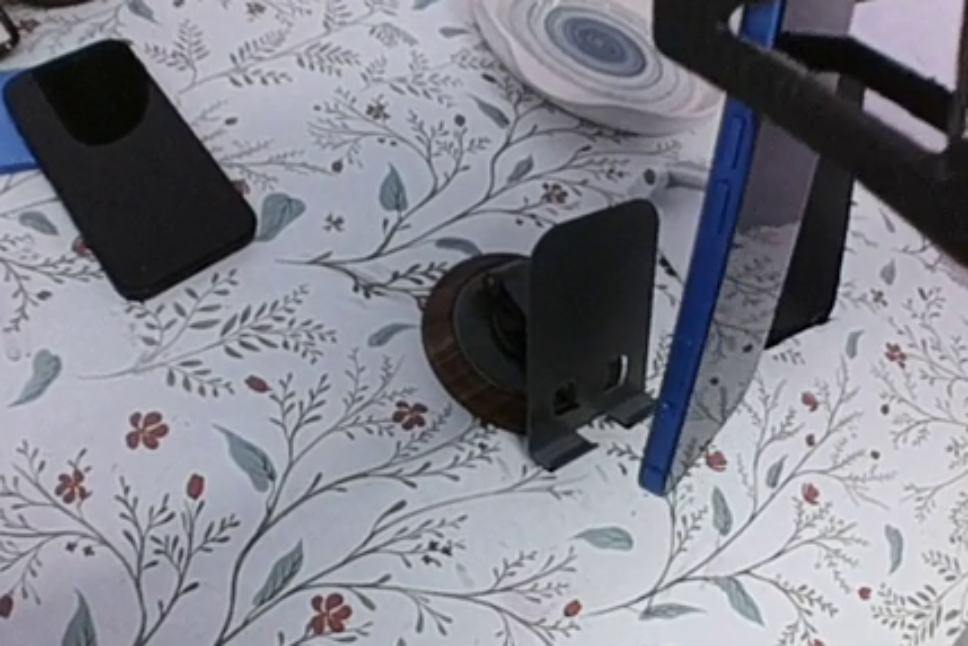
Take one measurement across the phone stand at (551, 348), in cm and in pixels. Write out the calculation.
Real size: about 9.1 cm
Opposite edges: (447, 389), (651, 311)
Apparent size = sqrt((651 - 447)^2 + (389 - 311)^2) = 218 px
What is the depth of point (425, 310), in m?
0.335
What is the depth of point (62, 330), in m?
0.268
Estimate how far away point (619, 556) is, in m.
0.303
